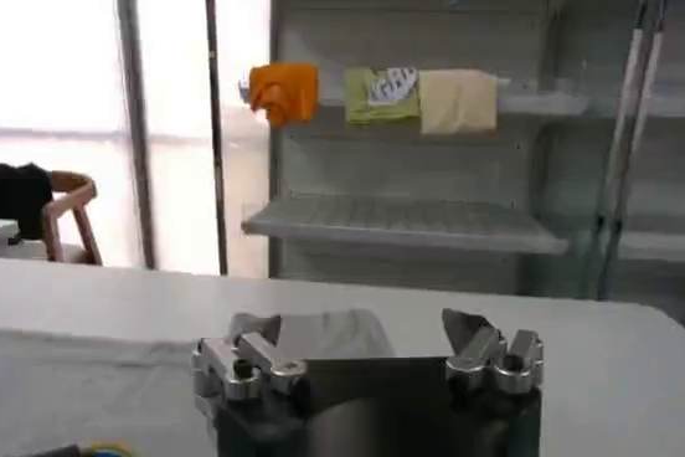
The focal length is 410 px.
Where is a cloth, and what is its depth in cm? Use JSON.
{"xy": [284, 85], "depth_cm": 104.9}
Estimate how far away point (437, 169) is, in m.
1.431
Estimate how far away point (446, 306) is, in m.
0.554
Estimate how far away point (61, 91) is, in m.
1.805
